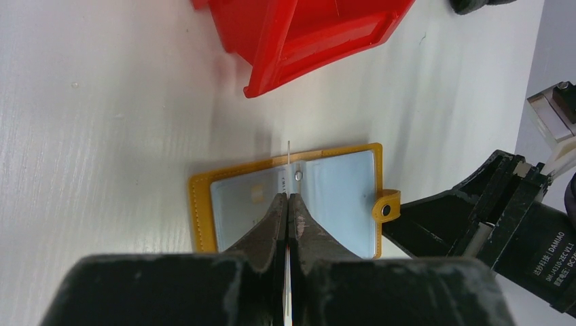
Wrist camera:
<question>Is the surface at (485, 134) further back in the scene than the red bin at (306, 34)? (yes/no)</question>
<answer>yes</answer>
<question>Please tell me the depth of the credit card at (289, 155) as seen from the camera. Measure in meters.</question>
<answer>approx. 0.208 m</answer>
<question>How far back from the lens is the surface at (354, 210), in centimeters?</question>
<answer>approx. 24.8 cm</answer>
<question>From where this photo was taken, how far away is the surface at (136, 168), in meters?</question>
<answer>approx. 0.148 m</answer>
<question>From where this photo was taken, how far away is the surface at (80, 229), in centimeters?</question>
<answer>approx. 13.7 cm</answer>
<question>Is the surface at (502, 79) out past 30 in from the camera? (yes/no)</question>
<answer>no</answer>
